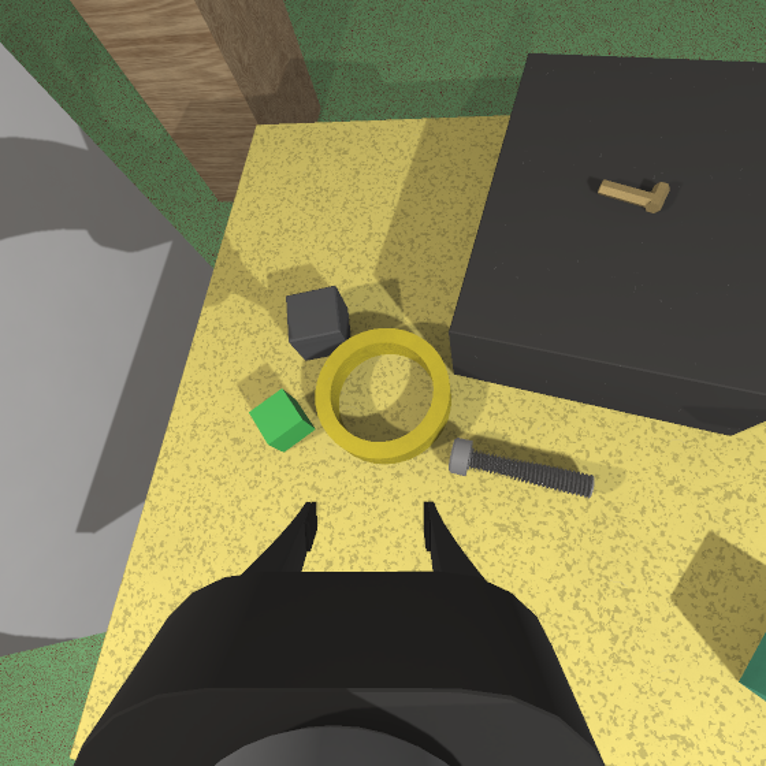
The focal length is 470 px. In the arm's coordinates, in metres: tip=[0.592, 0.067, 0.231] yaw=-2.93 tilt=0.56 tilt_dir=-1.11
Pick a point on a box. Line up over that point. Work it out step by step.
Box: pixel (618, 266)
Where the gripper would land: (418, 529)
Error right in the picture ~ 0.133 m
Error up in the picture ~ 0.145 m
Picture right, in the arm's axes = (cos(yaw), sin(yaw)) = (cos(-2.93), sin(-2.93)) = (-0.978, -0.210)
Picture up, in the arm's axes = (-sin(yaw), cos(yaw)) = (0.210, -0.978)
Move = error right * picture right + error up * picture up = 0.133 * (-0.978, -0.210) + 0.145 * (0.210, -0.978) = (-0.100, -0.170) m
New position = tip + move = (0.592, 0.067) + (-0.100, -0.170) = (0.492, -0.103) m
Length of the move = sqrt((-0.100)**2 + (-0.170)**2) = 0.197 m
Lined up to begin with (within 0.02 m)? 0.197 >= 0.02, so no
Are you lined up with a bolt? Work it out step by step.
Bolt: pixel (521, 471)
Where the gripper would land: (418, 529)
Error right in the picture ~ 0.072 m
Error up in the picture ~ 0.035 m
Picture right, in the arm's axes = (cos(yaw), sin(yaw)) = (cos(-2.93), sin(-2.93)) = (-0.978, -0.210)
Picture up, in the arm's axes = (-sin(yaw), cos(yaw)) = (0.210, -0.978)
Move = error right * picture right + error up * picture up = 0.072 * (-0.978, -0.210) + 0.035 * (0.210, -0.978) = (-0.063, -0.049) m
New position = tip + move = (0.592, 0.067) + (-0.063, -0.049) = (0.529, 0.018) m
Length of the move = sqrt((-0.063)**2 + (-0.049)**2) = 0.080 m
Lined up (within 0.02 m)? 0.080 >= 0.02, so no
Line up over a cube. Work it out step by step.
Cube: pixel (282, 420)
Where the gripper would land: (418, 529)
Error right in the picture ~ -0.093 m
Error up in the picture ~ 0.075 m
Picture right, in the arm's axes = (cos(yaw), sin(yaw)) = (cos(-2.93), sin(-2.93)) = (-0.978, -0.210)
Picture up, in the arm's axes = (-sin(yaw), cos(yaw)) = (0.210, -0.978)
Move = error right * picture right + error up * picture up = -0.093 * (-0.978, -0.210) + 0.075 * (0.210, -0.978) = (0.107, -0.054) m
New position = tip + move = (0.592, 0.067) + (0.107, -0.054) = (0.699, 0.013) m
Length of the move = sqrt(0.107**2 + (-0.054)**2) = 0.120 m
Lined up to begin with (within 0.02 m)? 0.120 >= 0.02, so no
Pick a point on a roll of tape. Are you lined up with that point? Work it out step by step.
Roll of tape: pixel (361, 353)
Where the gripper would land: (418, 529)
Error right in the picture ~ -0.039 m
Error up in the picture ~ 0.129 m
Picture right, in the arm's axes = (cos(yaw), sin(yaw)) = (cos(-2.93), sin(-2.93)) = (-0.978, -0.210)
Picture up, in the arm's axes = (-sin(yaw), cos(yaw)) = (0.210, -0.978)
Move = error right * picture right + error up * picture up = -0.039 * (-0.978, -0.210) + 0.129 * (0.210, -0.978) = (0.065, -0.118) m
New position = tip + move = (0.592, 0.067) + (0.065, -0.118) = (0.657, -0.051) m
Length of the move = sqrt(0.065**2 + (-0.118)**2) = 0.135 m
Lined up (within 0.02 m)? 0.135 >= 0.02, so no
